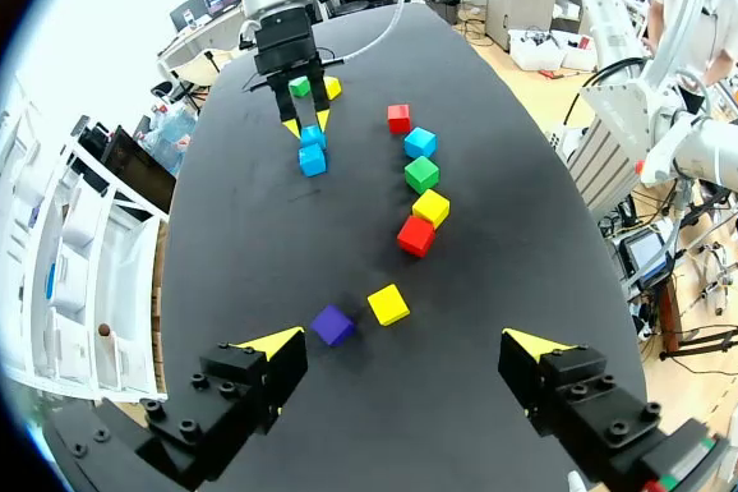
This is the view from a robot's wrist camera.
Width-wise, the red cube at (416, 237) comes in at 1.4 inches.
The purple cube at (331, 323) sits 10.0 inches from the camera.
